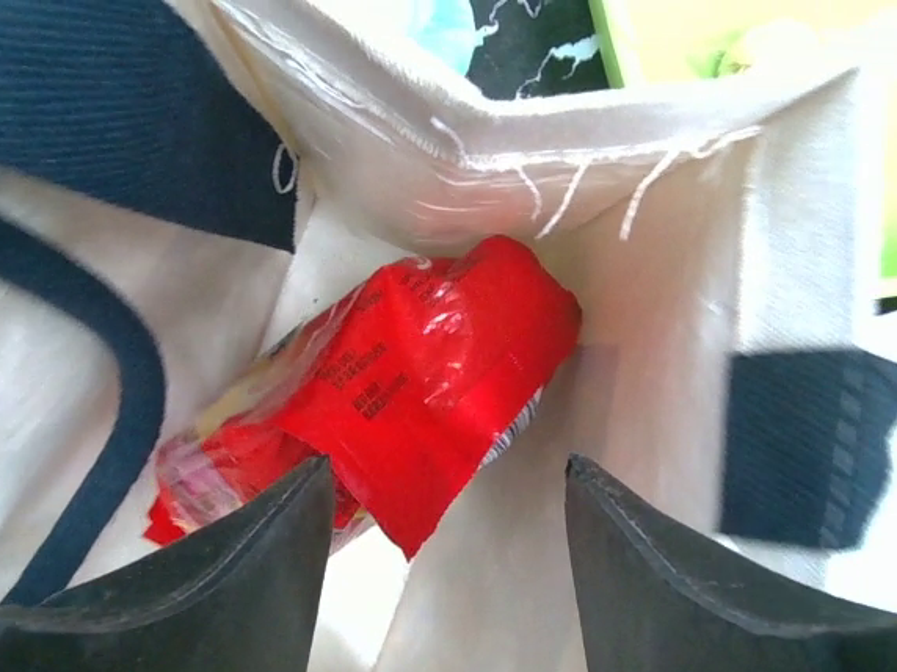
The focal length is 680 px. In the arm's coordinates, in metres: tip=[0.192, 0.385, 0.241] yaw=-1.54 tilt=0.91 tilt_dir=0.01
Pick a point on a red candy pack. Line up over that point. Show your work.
Red candy pack: at (397, 387)
Spot straight below the gripper: (421, 452)
Gap right in the image ≈ -0.006 m
Gap up in the image ≈ 0.018 m
Image right, in the arm's axes = (cos(yaw), sin(yaw)) = (cos(-1.54), sin(-1.54)) = (0.031, -1.000)
Image up, in the arm's axes = (-sin(yaw), cos(yaw)) = (1.000, 0.031)
Move = gap right · image right + gap up · image up = -0.006 · (0.031, -1.000) + 0.018 · (1.000, 0.031) = (0.018, 0.007) m
Goal = tip + move = (0.192, 0.385) + (0.018, 0.007) = (0.210, 0.392) m
Length of the move = √(0.018² + 0.007²) = 0.019 m
Lined up before moving (within 0.02 m)? 0.019 < 0.02, so yes
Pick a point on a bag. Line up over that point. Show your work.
Bag: at (761, 191)
Spot straight below the gripper: (421, 452)
Gap right in the image ≈ 0.066 m
Gap up in the image ≈ 0.053 m
Image right, in the arm's axes = (cos(yaw), sin(yaw)) = (cos(-1.54), sin(-1.54)) = (0.031, -1.000)
Image up, in the arm's axes = (-sin(yaw), cos(yaw)) = (1.000, 0.031)
Move = gap right · image right + gap up · image up = 0.066 · (0.031, -1.000) + 0.053 · (1.000, 0.031) = (0.055, -0.064) m
Goal = tip + move = (0.192, 0.385) + (0.055, -0.064) = (0.247, 0.321) m
Length of the move = √(0.055² + (-0.064)²) = 0.084 m
Lined up before moving (within 0.02 m)? 0.084 ≥ 0.02, so no
